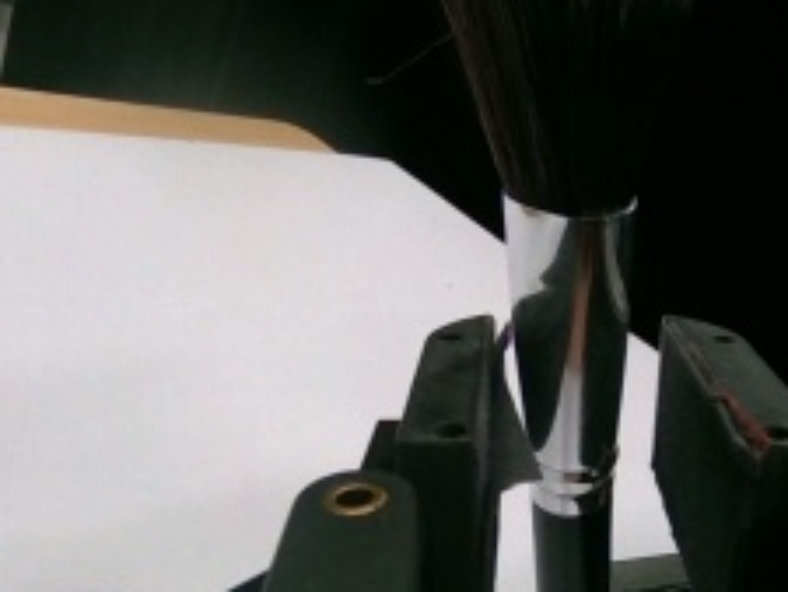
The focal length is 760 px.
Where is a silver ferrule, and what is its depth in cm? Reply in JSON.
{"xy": [569, 250], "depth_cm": 8.4}
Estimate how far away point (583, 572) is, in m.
0.114
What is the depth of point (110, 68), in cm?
167.8
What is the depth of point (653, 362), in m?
0.514
